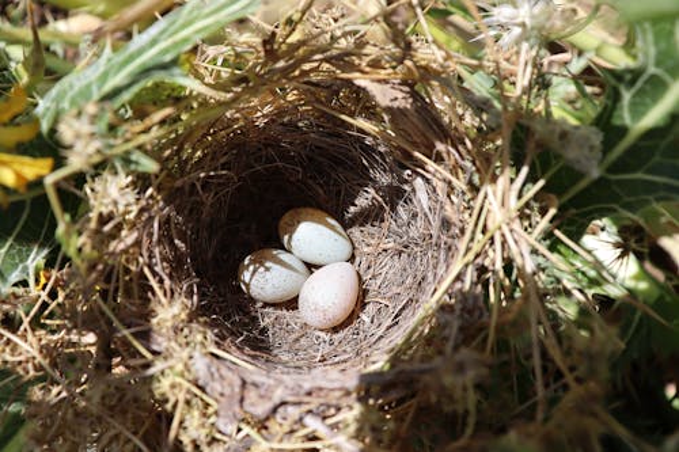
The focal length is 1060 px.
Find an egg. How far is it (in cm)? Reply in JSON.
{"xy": [314, 236], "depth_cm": 27.3}
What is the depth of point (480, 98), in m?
0.23
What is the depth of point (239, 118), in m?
0.25
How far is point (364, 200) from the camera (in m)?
0.28
